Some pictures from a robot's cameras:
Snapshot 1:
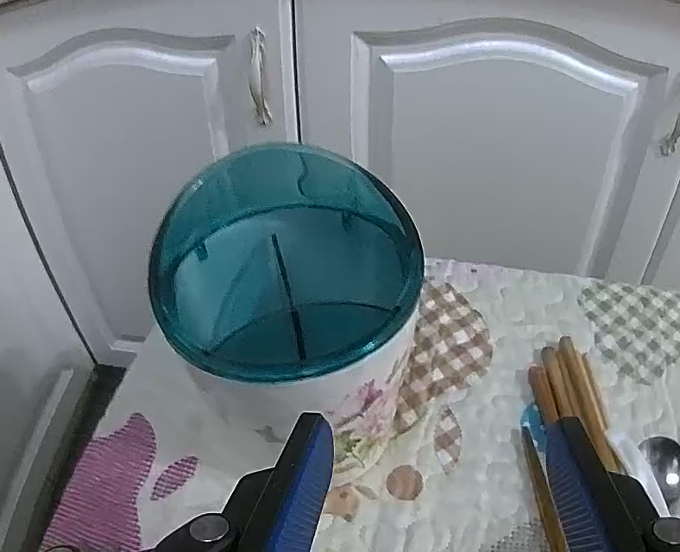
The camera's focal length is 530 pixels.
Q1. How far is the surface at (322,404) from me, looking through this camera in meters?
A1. Measured from the camera, the surface at (322,404) is 0.201 m away.

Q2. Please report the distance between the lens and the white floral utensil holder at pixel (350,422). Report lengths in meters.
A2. The white floral utensil holder at pixel (350,422) appears at a camera distance of 0.220 m.

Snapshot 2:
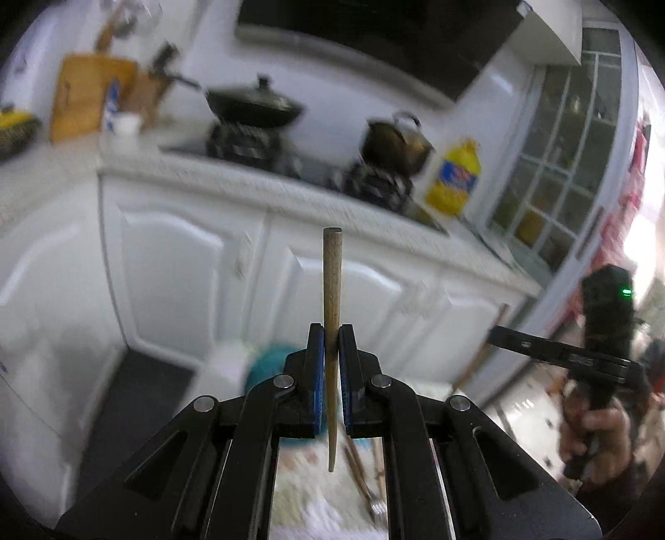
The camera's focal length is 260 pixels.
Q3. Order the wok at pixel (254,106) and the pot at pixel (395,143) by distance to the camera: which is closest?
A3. The wok at pixel (254,106) and the pot at pixel (395,143) differ in depth, and the closer of them is the wok.

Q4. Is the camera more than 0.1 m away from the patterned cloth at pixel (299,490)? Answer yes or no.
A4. Yes

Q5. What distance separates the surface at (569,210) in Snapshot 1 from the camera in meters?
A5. The surface at (569,210) in Snapshot 1 appears at a camera distance of 0.571 m.

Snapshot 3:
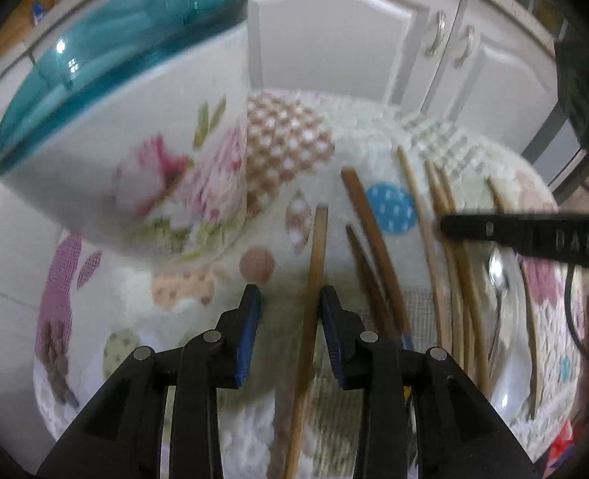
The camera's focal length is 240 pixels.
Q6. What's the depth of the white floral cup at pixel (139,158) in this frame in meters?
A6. The range from the camera to the white floral cup at pixel (139,158) is 0.048 m.

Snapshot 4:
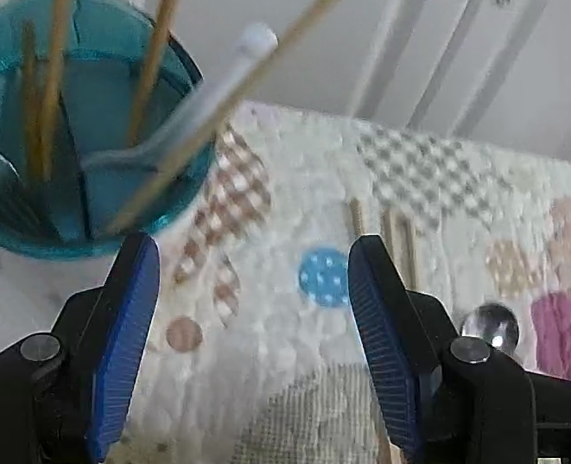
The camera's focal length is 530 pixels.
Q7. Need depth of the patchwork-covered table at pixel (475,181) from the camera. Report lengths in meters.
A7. From where the picture was taken, the patchwork-covered table at pixel (475,181) is about 0.396 m away.

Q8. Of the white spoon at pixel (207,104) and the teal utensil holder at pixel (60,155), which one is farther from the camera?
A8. Measured from the camera, the farther of the teal utensil holder at pixel (60,155) and the white spoon at pixel (207,104) is the teal utensil holder.

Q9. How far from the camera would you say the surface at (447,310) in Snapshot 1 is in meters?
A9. As far as I can tell, the surface at (447,310) in Snapshot 1 is 0.360 m from the camera.

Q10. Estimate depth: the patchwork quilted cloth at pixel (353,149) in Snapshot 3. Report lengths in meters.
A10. Seen from the camera, the patchwork quilted cloth at pixel (353,149) in Snapshot 3 lies at a depth of 0.174 m.

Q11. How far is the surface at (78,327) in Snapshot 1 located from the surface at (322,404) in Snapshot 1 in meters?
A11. The surface at (78,327) in Snapshot 1 and the surface at (322,404) in Snapshot 1 sit about 0.799 m from each other.

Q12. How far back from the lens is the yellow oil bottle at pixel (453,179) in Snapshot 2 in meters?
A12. The distance between the camera and the yellow oil bottle at pixel (453,179) in Snapshot 2 comes out to 0.885 m.

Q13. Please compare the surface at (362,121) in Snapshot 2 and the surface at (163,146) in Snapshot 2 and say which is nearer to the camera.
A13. Measured from the camera, the closer of the surface at (362,121) in Snapshot 2 and the surface at (163,146) in Snapshot 2 is the surface at (163,146) in Snapshot 2.

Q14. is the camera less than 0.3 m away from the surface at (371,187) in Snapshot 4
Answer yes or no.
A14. No

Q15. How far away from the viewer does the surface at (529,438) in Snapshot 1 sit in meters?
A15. Seen from the camera, the surface at (529,438) in Snapshot 1 lies at a depth of 0.277 m.

